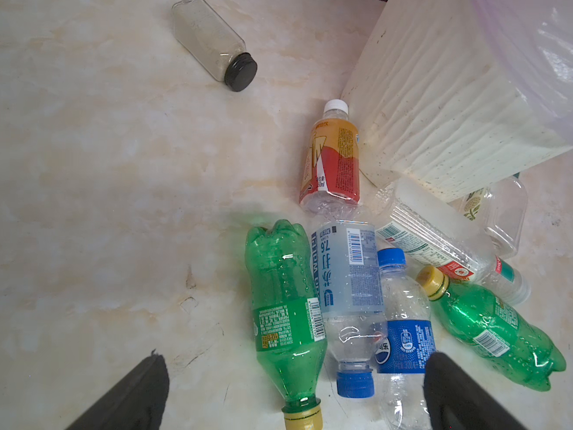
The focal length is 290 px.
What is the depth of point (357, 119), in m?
0.346
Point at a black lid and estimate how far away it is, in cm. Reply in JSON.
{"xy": [240, 72], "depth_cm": 33.7}
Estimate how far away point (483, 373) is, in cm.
32.6
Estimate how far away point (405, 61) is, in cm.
26.2
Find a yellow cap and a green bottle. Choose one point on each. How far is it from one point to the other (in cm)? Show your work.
Yellow cap: at (304, 424), depth ~ 22.0 cm
Green bottle: at (289, 332), depth ~ 22.5 cm
Difference across the image ~ 6.4 cm
Depth difference = 22.5 - 22.0 = 0.5 cm
Total distance = sqrt(difference across the image**2 + depth difference**2) = sqrt(6.4**2 + 0.5**2) = 6.4 cm
